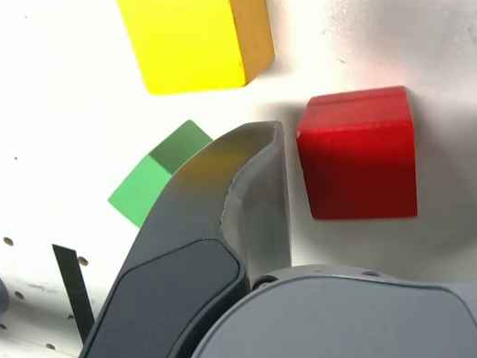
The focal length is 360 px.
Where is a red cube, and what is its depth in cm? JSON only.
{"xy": [353, 134], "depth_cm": 12.3}
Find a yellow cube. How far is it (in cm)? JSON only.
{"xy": [196, 20], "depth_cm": 11.5}
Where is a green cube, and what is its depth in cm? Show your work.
Pixel: (136, 194)
Opposite edges: (123, 214), (196, 125)
Size in pixels = sqrt((196 - 123)^2 + (214 - 125)^2) = 115 px
True size: about 5.4 cm
Distance = focal length * true size / size in pixels = 360 * 5.4 / 115 = 16.9 cm
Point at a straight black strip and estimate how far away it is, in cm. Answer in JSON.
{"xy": [67, 259], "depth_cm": 26.4}
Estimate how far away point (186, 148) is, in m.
0.166
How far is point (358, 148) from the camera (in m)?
0.124
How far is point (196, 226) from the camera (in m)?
0.078
